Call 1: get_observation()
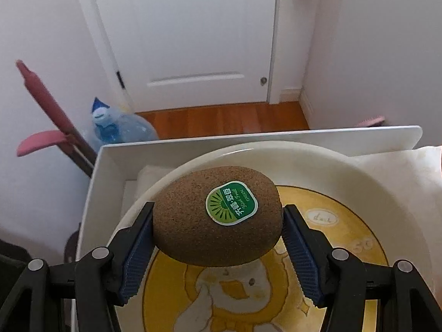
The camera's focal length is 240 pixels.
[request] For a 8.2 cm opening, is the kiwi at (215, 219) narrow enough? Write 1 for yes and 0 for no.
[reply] 1
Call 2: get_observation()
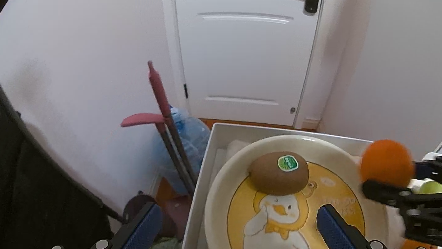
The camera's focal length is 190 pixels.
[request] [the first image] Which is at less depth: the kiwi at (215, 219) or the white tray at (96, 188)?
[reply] It looks like the kiwi is nearer.
